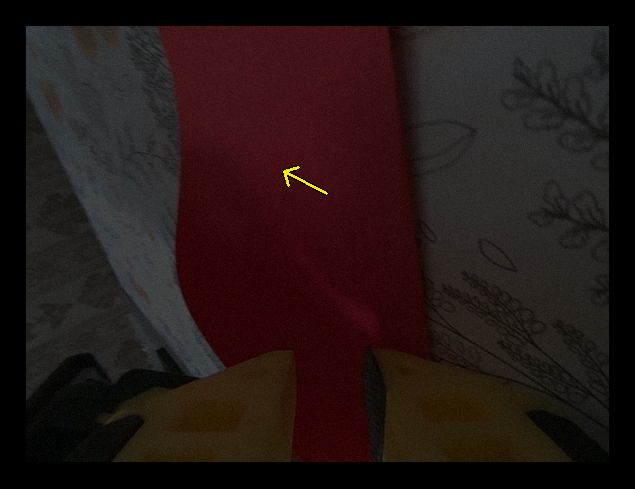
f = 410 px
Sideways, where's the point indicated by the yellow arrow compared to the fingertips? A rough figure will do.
left by 1 centimeter
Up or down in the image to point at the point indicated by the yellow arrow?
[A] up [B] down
[A]
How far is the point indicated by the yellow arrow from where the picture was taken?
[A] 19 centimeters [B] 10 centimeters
[B]
